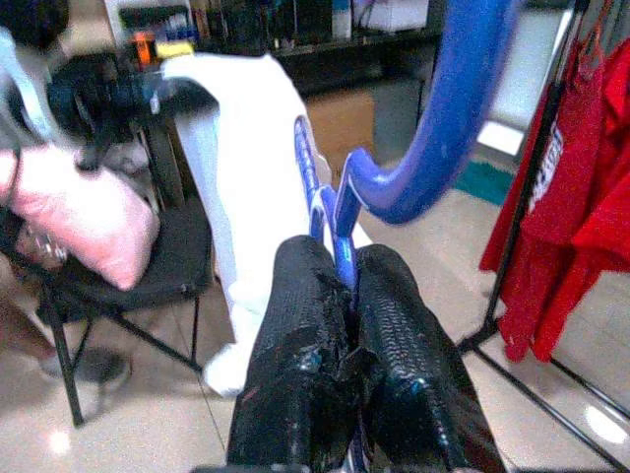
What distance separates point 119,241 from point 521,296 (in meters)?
0.918

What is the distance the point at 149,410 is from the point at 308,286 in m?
1.159

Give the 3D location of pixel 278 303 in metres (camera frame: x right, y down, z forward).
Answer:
(-0.007, 0.012, 0.070)

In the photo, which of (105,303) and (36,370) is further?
(36,370)

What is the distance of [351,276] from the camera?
0.081 metres

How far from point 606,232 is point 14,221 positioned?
107.4cm

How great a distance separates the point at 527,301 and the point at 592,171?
12.86 inches

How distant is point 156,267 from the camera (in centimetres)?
94.5

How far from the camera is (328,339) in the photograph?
60mm

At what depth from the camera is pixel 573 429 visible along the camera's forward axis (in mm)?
897

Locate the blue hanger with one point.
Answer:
(339, 212)

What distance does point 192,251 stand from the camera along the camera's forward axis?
0.980m

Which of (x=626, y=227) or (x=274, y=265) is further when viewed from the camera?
(x=626, y=227)

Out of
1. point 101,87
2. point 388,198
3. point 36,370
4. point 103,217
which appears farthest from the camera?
point 36,370

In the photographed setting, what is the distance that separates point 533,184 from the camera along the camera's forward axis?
89.2cm

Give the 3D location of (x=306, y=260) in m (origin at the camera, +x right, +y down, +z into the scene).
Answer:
(-0.002, 0.005, 0.079)

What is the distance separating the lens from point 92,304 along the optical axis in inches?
33.91

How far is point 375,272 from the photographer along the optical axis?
0.080 m
